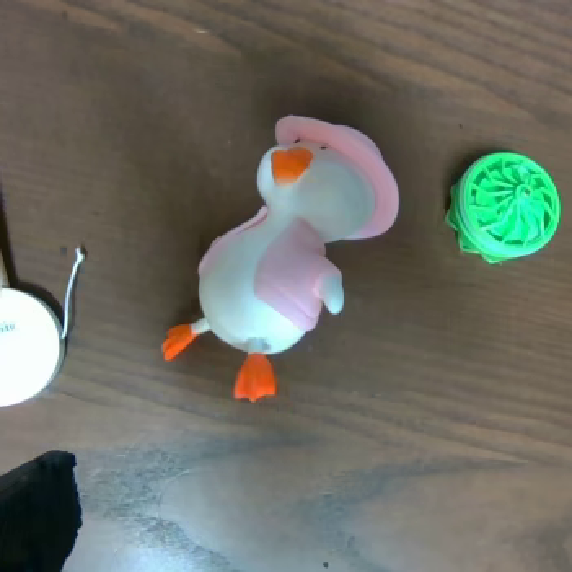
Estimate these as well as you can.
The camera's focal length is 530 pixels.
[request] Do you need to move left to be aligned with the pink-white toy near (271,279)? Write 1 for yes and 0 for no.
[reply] 1
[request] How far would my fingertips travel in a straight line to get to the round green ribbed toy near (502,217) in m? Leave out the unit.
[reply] 0.191
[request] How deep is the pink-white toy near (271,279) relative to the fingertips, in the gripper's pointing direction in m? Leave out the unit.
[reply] 0.116
